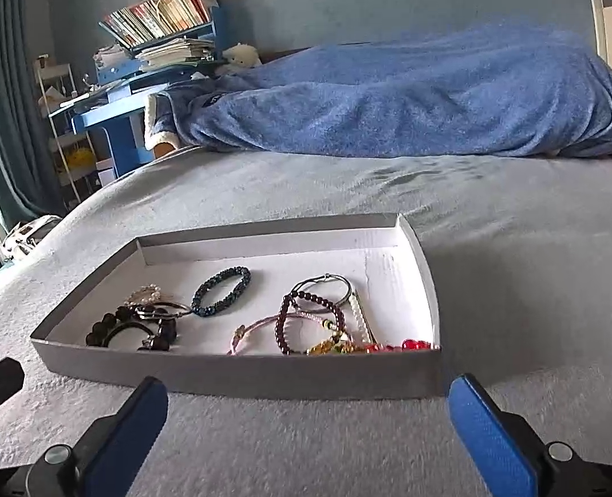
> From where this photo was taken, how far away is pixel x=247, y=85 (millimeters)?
Close to 1144 mm.
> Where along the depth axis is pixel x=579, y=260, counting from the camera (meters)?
0.278 m from the camera.
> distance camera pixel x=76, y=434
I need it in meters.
Roughly 0.168 m from the viewpoint.
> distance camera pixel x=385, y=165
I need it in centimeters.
It's about 68.5 cm away.
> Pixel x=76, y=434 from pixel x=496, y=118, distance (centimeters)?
About 93.0 cm apart.
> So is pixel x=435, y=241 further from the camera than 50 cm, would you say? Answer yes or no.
no
